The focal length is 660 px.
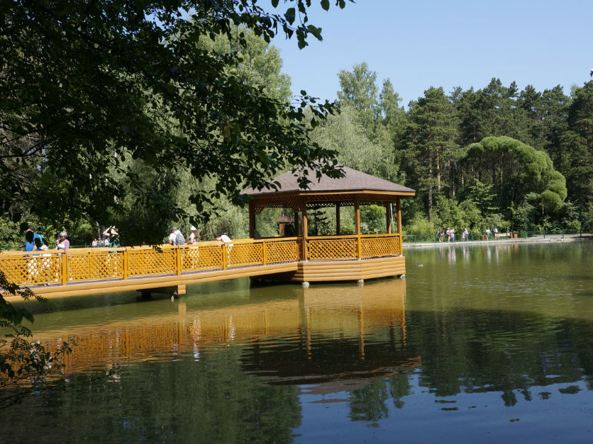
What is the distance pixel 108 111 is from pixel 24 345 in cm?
188

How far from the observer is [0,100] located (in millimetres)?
4764

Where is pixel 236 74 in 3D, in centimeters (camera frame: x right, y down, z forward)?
(-47, -115, 510)

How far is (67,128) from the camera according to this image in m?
4.15

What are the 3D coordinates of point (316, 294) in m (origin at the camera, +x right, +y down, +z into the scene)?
(0.54, 1.98, 17.94)

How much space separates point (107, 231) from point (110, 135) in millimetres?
1432

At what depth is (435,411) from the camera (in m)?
6.61

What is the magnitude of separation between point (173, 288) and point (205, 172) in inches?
526

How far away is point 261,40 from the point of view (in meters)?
32.6

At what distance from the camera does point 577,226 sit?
56141mm

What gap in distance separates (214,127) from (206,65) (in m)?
0.46

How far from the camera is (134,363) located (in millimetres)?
9151

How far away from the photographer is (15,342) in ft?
16.5

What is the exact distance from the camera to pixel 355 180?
68.8 feet

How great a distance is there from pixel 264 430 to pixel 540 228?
5646 cm

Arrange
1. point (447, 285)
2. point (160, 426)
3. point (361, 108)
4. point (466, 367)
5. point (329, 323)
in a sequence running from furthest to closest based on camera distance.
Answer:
point (361, 108), point (447, 285), point (329, 323), point (466, 367), point (160, 426)

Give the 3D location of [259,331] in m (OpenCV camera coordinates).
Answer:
(-0.67, 1.96, 11.79)

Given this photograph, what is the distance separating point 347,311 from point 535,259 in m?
17.7

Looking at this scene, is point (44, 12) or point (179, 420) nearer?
point (44, 12)

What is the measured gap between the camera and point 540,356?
29.5ft

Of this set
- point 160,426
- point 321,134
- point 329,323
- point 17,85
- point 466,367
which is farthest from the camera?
point 321,134

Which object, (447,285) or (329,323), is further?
(447,285)

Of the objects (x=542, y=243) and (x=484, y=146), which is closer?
(x=542, y=243)
